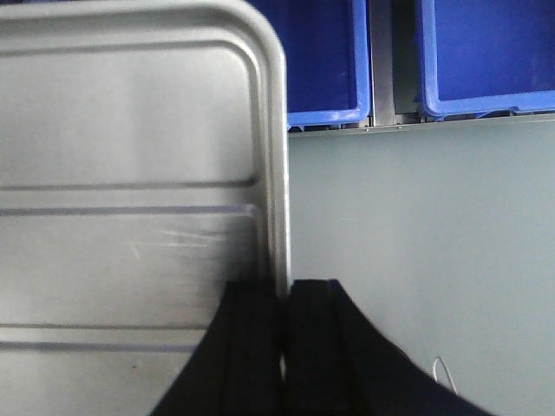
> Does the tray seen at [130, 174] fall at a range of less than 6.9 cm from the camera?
no
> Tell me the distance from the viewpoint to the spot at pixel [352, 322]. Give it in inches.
3.6 in
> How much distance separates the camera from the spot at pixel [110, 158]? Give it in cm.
11.6 cm
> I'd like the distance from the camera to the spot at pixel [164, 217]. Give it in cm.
11.9 cm
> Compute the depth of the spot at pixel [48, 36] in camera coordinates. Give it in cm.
11.3 cm
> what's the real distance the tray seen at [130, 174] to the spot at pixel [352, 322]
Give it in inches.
2.7 in
